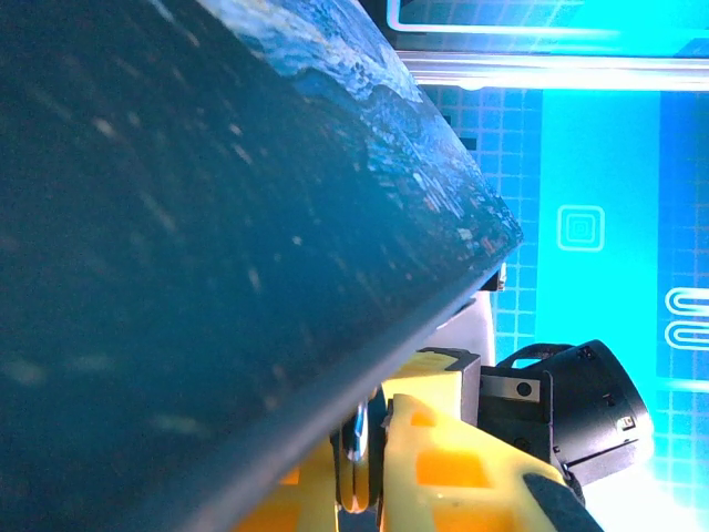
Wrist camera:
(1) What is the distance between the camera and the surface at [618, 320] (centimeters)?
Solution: Depth: 69.1 centimeters.
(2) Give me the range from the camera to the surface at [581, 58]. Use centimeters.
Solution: Close to 69.1 centimeters.
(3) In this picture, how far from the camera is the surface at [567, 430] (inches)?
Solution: 8.9 inches from the camera.
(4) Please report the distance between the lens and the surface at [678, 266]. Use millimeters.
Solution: Around 689 millimeters.
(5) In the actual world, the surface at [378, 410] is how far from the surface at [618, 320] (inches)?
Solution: Looks like 29.1 inches.
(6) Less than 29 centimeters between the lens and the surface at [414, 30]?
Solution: no
